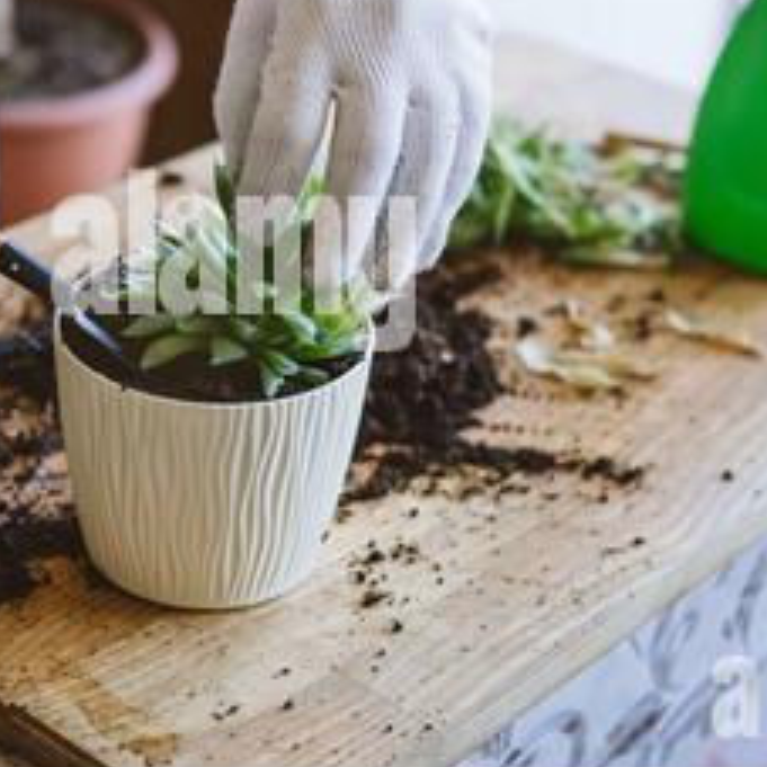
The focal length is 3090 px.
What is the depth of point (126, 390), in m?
1.132
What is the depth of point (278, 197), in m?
1.163
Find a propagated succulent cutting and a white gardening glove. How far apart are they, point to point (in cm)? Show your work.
Propagated succulent cutting: at (241, 299), depth ≈ 114.4 cm
White gardening glove: at (363, 35), depth ≈ 116.0 cm
Gap across the image ≈ 10.9 cm
Depth gap = 116.0 − 114.4 = 1.6 cm
Straight-line distance = √(gap across the image² + depth gap²) = √(10.9² + 1.6²) = 11.0 cm
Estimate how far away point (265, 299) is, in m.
1.141
